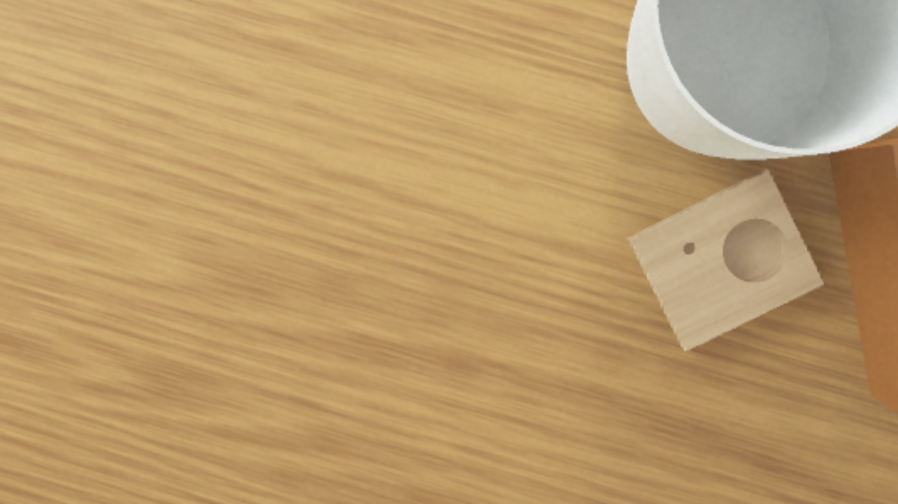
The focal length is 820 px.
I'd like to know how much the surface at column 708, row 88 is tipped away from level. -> 0°
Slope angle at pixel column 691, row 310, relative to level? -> 0°
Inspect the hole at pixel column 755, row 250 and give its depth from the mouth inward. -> 1cm
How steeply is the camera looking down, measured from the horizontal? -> 82°
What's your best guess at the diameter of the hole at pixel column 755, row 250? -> 3cm
